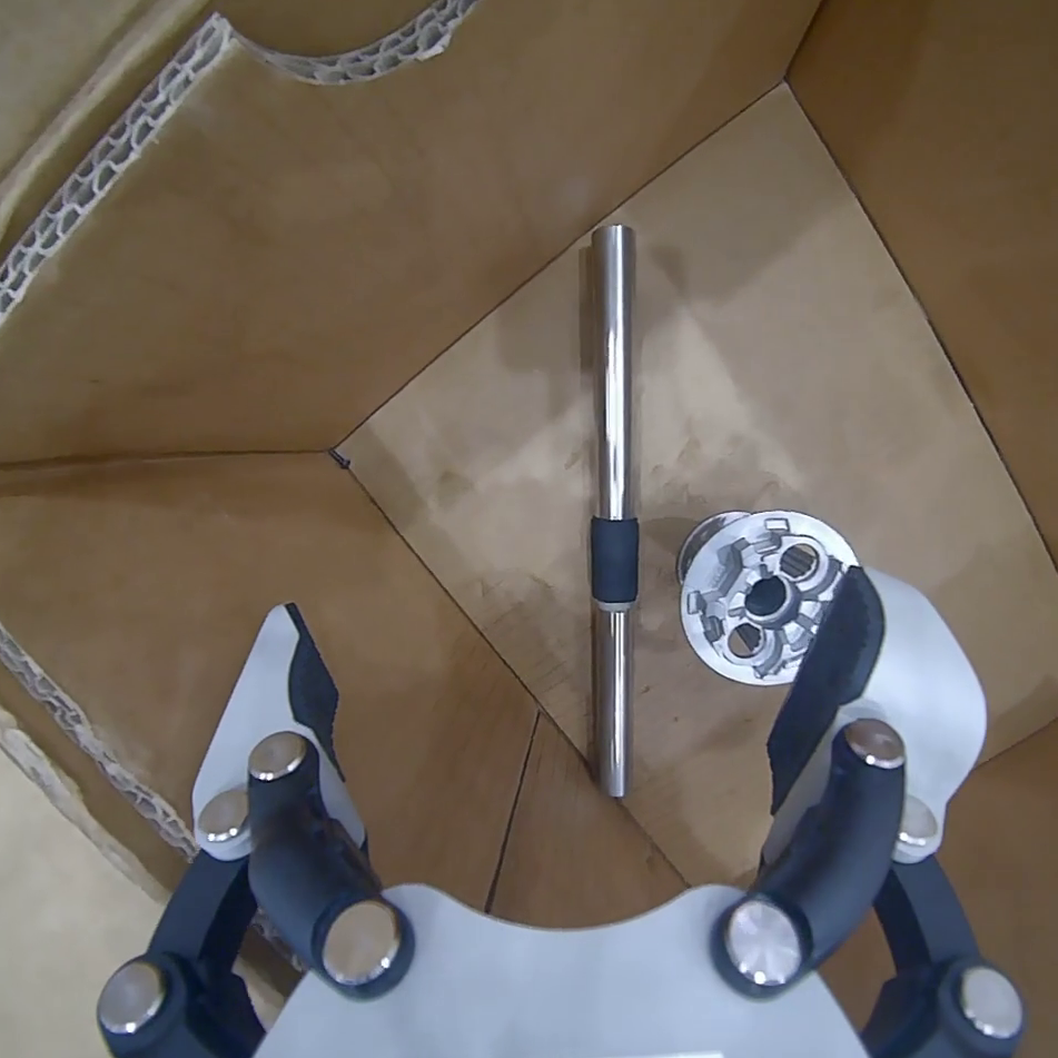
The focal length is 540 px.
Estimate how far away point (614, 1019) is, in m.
0.060
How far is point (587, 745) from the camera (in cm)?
30.3
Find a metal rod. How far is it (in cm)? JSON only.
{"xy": [616, 537], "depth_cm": 25.3}
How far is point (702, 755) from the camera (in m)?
0.298
